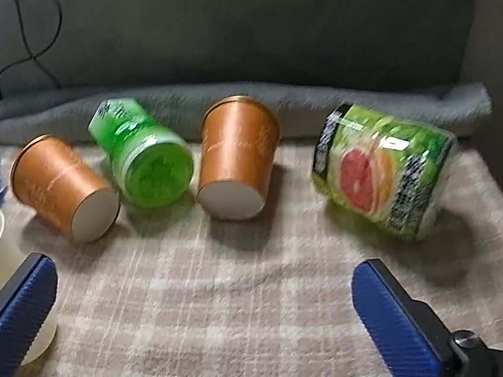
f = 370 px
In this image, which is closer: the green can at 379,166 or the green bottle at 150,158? Pretty sure it's the green can.
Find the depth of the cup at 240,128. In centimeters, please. 28.8 centimeters from the camera.
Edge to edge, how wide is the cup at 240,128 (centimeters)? I'd put it at 5.5 centimeters.
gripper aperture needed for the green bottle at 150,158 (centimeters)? I'd put it at 5.7 centimeters.
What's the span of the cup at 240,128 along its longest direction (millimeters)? Looks like 103 millimeters.
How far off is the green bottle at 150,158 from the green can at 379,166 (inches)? roughly 6.6 inches
